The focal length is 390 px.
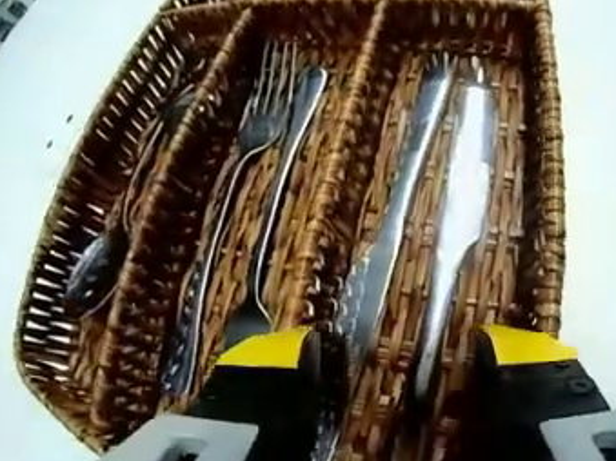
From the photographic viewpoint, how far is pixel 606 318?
0.129 metres

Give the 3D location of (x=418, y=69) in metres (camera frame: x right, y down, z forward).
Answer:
(0.060, -0.088, 0.191)

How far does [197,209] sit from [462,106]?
0.152 m

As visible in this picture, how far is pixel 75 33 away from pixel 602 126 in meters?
0.576

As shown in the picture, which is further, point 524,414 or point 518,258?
point 518,258

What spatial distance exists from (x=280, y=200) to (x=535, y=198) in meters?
0.121

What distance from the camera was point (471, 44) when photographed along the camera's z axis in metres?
0.176

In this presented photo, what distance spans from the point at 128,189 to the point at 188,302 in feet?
0.310

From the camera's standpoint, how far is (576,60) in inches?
6.70

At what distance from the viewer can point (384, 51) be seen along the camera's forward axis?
0.578 ft

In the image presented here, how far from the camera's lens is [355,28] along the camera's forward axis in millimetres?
194

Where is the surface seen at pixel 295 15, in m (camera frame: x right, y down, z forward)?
(-0.012, -0.125, 0.200)

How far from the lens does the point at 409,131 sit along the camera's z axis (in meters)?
0.184

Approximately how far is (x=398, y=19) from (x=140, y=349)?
0.711 feet

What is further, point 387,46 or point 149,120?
point 149,120

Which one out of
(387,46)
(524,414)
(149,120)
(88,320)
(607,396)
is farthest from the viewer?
(149,120)

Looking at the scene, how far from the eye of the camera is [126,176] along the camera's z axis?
9.50 inches

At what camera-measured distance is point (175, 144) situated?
178mm

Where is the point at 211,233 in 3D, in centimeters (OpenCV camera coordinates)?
(-5.2, 0.3, 20.1)

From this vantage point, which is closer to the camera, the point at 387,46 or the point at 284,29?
the point at 387,46

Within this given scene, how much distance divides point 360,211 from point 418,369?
0.076 meters

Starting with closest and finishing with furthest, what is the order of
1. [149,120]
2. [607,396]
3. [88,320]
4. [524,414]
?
[524,414], [607,396], [88,320], [149,120]

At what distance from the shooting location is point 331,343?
0.163 metres
